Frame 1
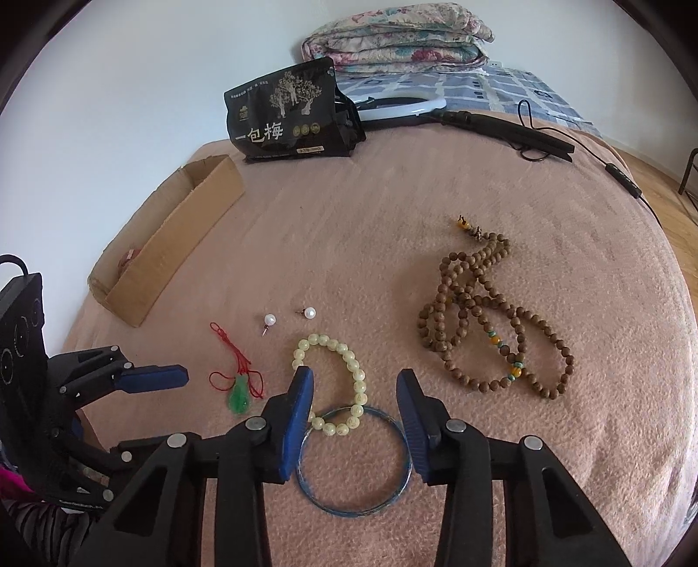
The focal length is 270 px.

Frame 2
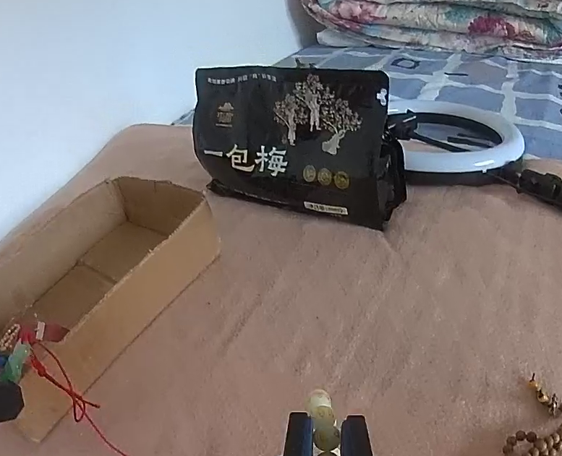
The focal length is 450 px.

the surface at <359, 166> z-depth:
39.9 cm
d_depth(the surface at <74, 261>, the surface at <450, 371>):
18.8 cm
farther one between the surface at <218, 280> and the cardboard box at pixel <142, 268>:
the surface at <218, 280>
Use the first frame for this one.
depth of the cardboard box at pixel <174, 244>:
26.9 cm
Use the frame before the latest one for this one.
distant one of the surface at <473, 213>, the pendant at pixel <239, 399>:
the surface at <473, 213>
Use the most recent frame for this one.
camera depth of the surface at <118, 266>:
43.9 cm
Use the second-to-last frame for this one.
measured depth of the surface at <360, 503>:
12.1 cm
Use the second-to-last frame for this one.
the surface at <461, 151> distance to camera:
28.7 cm
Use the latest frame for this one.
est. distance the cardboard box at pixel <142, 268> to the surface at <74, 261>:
17.6 cm
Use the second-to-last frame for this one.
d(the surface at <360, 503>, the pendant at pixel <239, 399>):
11.0 cm
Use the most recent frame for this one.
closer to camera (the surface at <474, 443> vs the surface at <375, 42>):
the surface at <474, 443>
